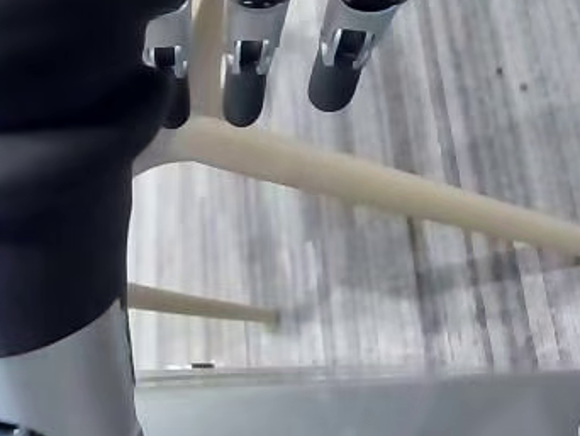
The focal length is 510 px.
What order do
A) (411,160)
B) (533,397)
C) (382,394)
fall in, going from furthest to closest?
(411,160) > (533,397) > (382,394)

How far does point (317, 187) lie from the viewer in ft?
0.981

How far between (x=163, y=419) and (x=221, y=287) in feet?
2.254

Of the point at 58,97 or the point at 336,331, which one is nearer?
the point at 58,97

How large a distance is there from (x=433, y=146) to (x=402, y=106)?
0.068 metres

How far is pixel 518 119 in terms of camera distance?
54.1 centimetres

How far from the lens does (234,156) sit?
255mm

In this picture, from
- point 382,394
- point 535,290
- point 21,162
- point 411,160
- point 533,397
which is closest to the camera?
point 21,162

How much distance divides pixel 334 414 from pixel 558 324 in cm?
32.2

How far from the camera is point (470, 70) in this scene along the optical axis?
58.1cm

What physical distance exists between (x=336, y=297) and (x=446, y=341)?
0.504 ft

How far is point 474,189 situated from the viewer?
56.3 cm

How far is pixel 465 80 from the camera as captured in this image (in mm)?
585

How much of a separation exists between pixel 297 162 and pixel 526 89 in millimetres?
341

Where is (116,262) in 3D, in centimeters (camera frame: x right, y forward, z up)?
(-2.0, 5.8, -0.5)

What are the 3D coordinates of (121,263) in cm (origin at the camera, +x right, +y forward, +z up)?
(-2.0, 5.9, -0.6)

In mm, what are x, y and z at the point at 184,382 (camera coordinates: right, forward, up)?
(-47, 224, -73)

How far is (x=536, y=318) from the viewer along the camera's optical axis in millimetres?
512

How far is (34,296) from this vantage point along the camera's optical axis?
0.049 metres

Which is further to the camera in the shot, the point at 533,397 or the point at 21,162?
the point at 533,397

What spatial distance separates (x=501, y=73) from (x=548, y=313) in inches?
9.00

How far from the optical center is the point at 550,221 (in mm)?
437

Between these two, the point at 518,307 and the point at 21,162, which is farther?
the point at 518,307
